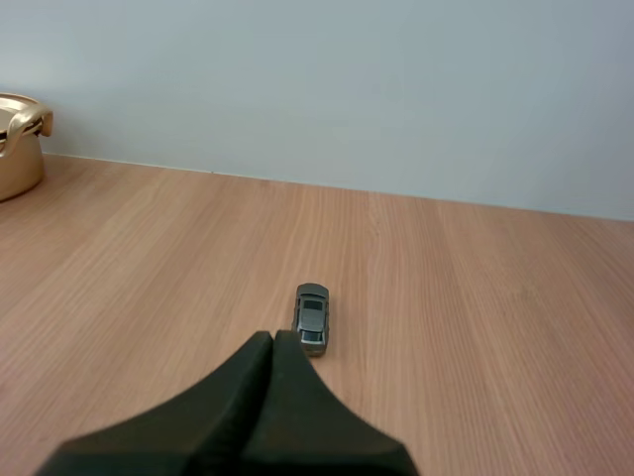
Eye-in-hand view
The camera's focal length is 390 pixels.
Comparing the surface at (390, 268) with the small grey toy car at pixel (311, 318), the object at greater depth is the surface at (390, 268).
Comparing the surface at (267, 327) with the surface at (101, 123), the object at greater depth is the surface at (101, 123).
Comparing the surface at (60, 139) with the surface at (97, 20), the object at greater depth is the surface at (60, 139).
The camera depth at the surface at (545, 201) is 46.5 cm.
In camera coordinates, the surface at (25, 64) has a depth of 43.9 cm.
